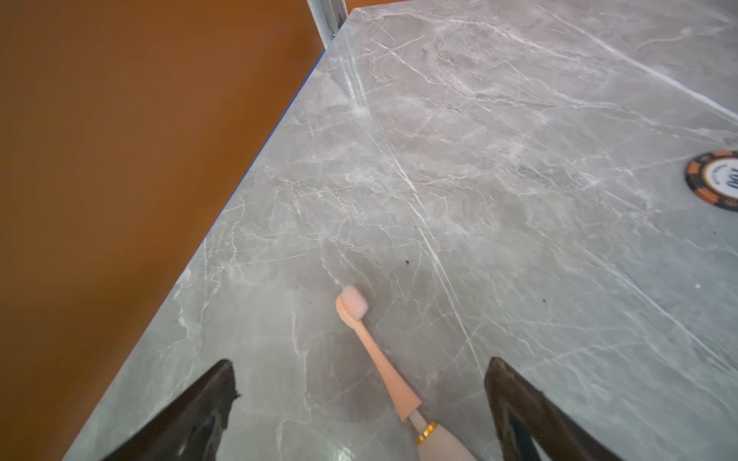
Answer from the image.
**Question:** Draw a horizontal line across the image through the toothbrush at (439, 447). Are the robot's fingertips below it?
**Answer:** no

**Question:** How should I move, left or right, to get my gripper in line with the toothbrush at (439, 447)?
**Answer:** right

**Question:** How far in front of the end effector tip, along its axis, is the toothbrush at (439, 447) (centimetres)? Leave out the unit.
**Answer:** 0.8

